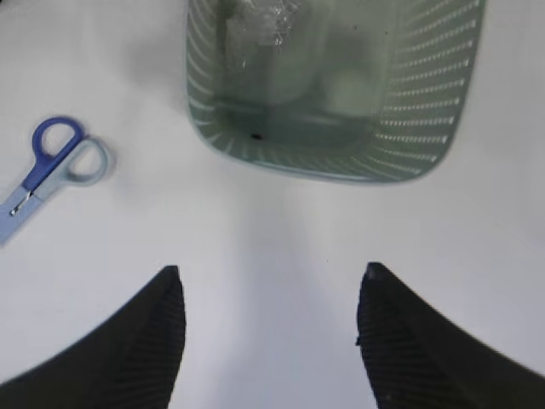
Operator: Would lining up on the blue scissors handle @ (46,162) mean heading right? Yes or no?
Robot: no
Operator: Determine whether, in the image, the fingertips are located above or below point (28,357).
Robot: above
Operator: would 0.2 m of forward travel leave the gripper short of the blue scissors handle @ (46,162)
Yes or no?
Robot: no
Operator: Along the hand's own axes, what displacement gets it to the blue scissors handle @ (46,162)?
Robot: 0.147 m to the left / 0.028 m down / 0.169 m forward
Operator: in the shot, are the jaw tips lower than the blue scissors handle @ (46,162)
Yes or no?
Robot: yes
